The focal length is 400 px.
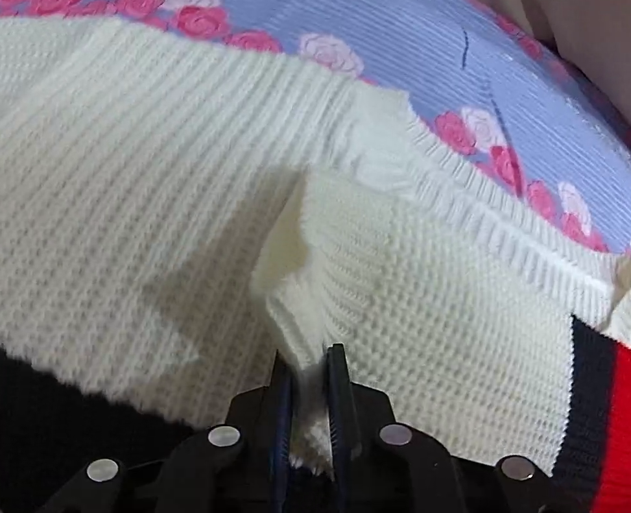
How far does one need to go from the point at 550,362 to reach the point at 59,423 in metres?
0.197

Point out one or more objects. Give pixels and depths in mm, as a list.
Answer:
- small white knit sweater (101, 198): 117 mm

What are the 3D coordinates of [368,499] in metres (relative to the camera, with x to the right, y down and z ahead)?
(0.010, 0.046, 0.065)

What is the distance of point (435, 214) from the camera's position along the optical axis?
16.3 cm

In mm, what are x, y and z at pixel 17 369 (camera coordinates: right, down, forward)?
(-87, 33, 89)

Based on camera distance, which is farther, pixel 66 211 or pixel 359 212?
pixel 359 212

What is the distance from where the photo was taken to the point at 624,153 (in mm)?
327

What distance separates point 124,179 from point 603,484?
26.3 centimetres

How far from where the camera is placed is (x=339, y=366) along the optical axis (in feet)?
0.351

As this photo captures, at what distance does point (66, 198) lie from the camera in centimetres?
11.2

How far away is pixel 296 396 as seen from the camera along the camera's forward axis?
110mm

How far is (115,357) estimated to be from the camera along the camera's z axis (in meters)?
0.103

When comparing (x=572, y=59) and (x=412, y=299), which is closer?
(x=412, y=299)

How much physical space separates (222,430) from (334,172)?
4.01 inches

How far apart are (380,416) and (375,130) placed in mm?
124

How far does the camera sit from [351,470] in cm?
7.2

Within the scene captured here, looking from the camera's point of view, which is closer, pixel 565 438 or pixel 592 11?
pixel 565 438

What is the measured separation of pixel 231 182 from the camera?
136 mm
